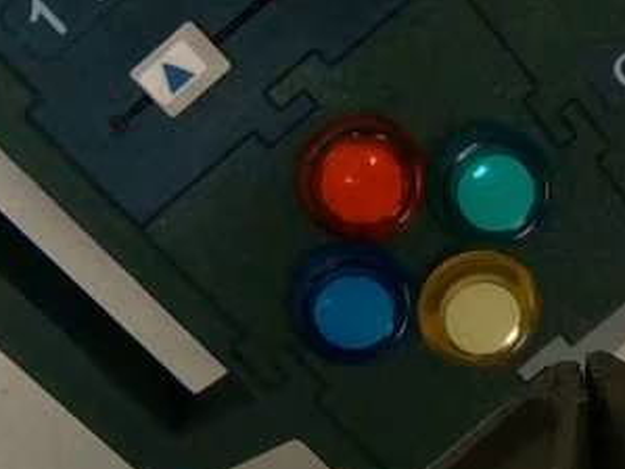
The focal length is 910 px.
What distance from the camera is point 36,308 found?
0.24 metres

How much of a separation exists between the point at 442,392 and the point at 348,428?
2.7 centimetres

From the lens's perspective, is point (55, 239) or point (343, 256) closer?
point (343, 256)

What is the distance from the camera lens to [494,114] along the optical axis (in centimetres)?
22.7

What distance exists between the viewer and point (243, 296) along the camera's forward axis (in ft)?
0.79

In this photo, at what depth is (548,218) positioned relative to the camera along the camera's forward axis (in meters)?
0.23

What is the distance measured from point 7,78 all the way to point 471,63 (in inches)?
4.26

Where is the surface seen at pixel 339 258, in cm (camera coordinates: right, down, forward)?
(0.8, 0.6, 23.4)

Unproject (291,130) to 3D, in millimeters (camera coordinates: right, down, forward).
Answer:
(-4, -26, 230)

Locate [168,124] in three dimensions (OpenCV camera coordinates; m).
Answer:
(-0.033, -0.026, 0.231)

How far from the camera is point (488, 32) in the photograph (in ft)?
0.73

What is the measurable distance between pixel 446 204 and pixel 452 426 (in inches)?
2.51

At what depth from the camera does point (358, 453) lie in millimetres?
250

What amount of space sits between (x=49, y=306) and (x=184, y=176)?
50 millimetres

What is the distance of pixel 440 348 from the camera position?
0.788 ft

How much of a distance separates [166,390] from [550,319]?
0.353 ft

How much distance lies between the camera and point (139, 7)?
225mm

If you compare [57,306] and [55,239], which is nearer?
[57,306]

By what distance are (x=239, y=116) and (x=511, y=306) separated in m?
0.08

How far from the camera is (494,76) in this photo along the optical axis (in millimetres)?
225
